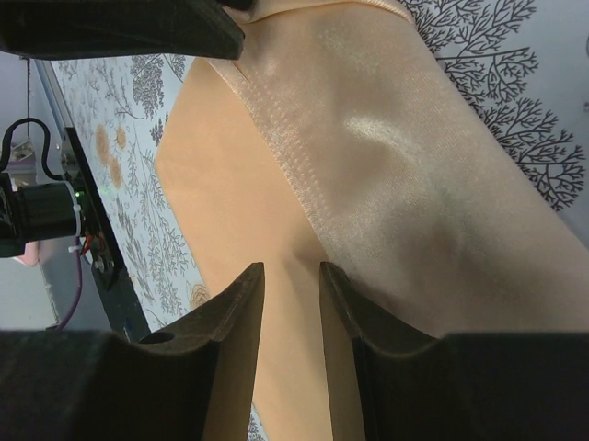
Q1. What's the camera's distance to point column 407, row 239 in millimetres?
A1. 117mm

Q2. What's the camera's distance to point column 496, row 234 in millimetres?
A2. 96mm

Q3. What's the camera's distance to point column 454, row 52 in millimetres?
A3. 104mm

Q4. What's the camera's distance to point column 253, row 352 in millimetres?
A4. 113mm

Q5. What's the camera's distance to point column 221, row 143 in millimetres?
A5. 184mm

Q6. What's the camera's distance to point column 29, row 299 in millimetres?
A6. 854mm

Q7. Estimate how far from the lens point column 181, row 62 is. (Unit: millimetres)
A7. 217mm

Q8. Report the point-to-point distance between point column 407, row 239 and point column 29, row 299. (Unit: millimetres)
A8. 1012mm

